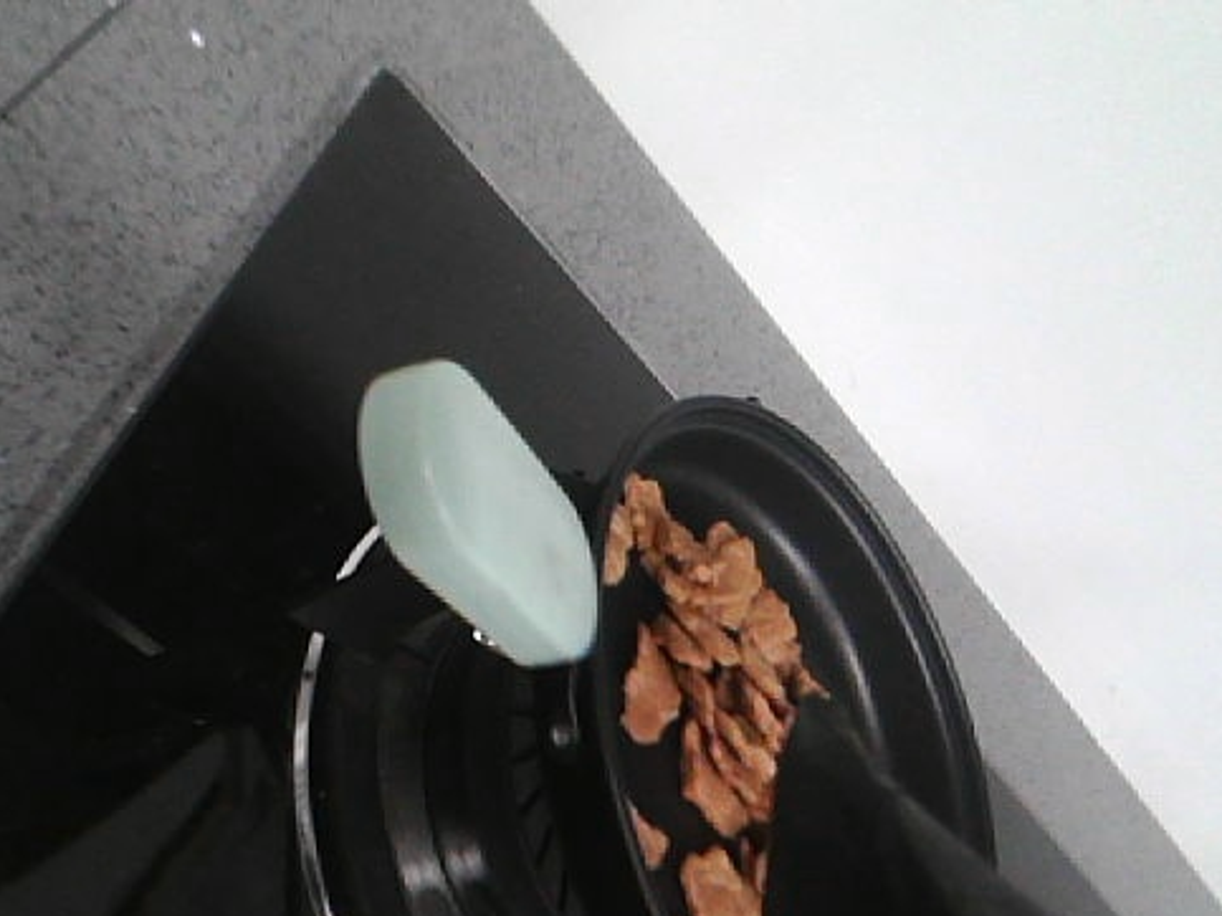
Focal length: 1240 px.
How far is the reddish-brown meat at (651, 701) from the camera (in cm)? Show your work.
Physical size ≈ 2.2 cm
Opposite edges: (649, 743), (656, 644)
Size in the image = √((656 - 649)² + (743 - 644)²) = 99 px
Depth = focal length × physical size / size in the image = 1240 × 2.2 / 99 = 27.6 cm
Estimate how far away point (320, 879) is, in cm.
26.8
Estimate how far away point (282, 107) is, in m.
0.344
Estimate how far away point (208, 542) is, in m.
0.280
